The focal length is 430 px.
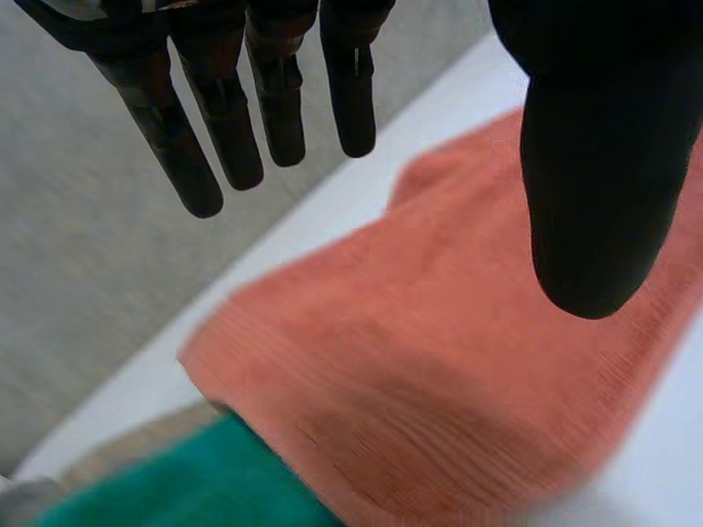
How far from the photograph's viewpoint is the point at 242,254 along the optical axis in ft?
2.25

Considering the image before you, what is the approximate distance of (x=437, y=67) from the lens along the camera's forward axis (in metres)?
0.82

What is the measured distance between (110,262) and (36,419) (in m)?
0.23

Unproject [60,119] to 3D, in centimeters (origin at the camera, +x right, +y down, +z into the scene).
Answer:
(-37.0, -18.8, 54.3)

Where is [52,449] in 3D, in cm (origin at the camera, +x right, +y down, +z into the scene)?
(-38.3, 23.3, 54.5)

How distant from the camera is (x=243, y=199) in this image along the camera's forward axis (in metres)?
0.67

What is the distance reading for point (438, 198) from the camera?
0.43m

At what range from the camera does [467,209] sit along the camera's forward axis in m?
0.39

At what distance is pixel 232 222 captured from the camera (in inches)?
26.46

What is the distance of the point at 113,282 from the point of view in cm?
60.3

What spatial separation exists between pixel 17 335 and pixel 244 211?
0.34 m

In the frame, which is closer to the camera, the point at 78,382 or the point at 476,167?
the point at 476,167

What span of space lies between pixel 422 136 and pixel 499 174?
226 millimetres

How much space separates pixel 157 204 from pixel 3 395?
0.32 m

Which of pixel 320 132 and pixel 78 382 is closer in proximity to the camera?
pixel 78 382

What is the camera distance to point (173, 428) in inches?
13.31

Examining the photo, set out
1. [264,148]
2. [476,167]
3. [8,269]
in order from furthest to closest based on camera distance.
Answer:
[264,148] > [8,269] > [476,167]

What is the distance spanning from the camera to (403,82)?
0.78m

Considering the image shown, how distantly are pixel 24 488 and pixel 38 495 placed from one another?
0.02 meters

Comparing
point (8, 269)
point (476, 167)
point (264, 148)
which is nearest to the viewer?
point (476, 167)

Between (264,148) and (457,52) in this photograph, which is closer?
(264,148)

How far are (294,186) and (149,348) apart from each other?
33.3 centimetres

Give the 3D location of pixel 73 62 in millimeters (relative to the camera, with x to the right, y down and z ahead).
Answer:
(-353, -260, 540)
